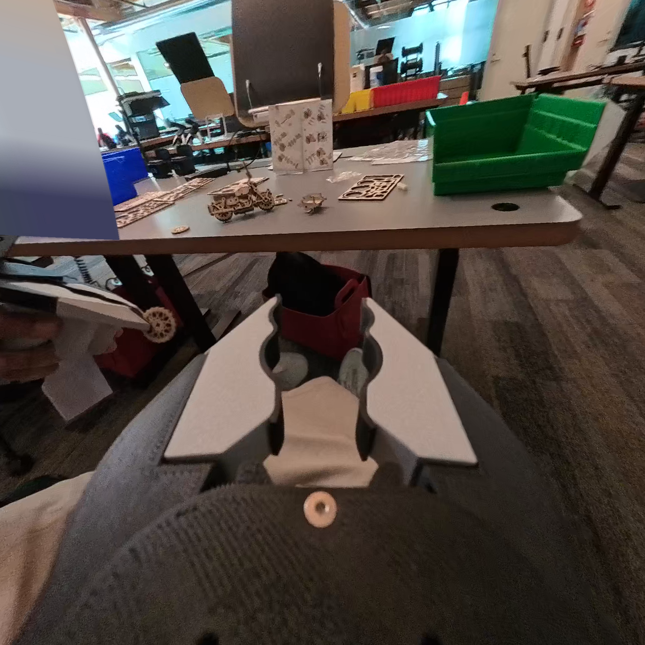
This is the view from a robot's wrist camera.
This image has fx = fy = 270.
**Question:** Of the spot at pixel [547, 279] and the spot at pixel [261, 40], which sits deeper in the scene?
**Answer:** the spot at pixel [547, 279]

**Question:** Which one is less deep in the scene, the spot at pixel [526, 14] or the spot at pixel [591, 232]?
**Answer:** the spot at pixel [591, 232]

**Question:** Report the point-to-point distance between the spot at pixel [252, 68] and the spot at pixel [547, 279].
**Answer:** about 1.59 m

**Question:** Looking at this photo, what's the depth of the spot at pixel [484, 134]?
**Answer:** about 0.61 m

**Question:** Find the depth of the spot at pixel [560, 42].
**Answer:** about 4.69 m

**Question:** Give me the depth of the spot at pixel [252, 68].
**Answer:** about 0.75 m

